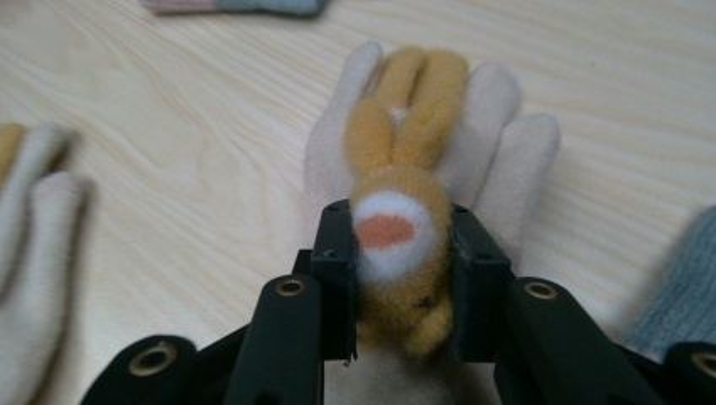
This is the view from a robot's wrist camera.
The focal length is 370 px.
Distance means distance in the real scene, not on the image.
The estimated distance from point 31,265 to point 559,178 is 21.2 centimeters.
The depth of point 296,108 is 17.7 centimeters.
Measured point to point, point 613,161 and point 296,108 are 13.7 centimeters apart.
